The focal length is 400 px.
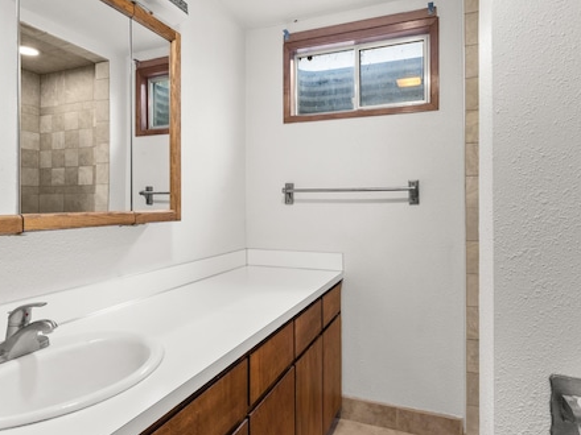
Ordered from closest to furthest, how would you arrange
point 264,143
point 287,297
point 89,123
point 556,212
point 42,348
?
point 556,212
point 42,348
point 89,123
point 287,297
point 264,143

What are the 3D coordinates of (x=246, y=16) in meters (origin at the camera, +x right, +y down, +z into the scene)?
(-0.27, -1.24, 2.40)

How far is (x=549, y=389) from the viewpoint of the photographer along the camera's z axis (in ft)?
2.70

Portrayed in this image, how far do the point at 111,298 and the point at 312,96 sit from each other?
1.71 meters

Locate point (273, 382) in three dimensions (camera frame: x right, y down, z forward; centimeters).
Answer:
(-6, 58, 146)

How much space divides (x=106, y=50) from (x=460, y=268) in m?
1.96

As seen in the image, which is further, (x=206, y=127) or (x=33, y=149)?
(x=206, y=127)

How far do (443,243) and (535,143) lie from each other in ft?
4.90

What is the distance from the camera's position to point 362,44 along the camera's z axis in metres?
2.43

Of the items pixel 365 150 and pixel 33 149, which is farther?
pixel 365 150

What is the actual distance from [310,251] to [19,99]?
67.8 inches

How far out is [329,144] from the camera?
2426 mm

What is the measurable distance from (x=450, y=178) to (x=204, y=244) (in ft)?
4.53

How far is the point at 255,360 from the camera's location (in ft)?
4.29

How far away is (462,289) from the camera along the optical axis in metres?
2.19

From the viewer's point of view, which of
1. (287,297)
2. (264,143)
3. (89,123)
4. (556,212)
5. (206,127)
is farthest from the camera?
(264,143)

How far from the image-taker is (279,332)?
1.49 metres

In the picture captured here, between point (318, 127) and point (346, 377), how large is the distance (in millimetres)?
1505

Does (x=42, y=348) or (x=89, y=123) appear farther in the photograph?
(x=89, y=123)

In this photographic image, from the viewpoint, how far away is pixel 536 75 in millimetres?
795

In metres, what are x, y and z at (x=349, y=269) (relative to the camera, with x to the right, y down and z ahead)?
(0.34, 0.30, 2.41)

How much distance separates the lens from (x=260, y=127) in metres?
2.57

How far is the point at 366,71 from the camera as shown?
8.04 ft
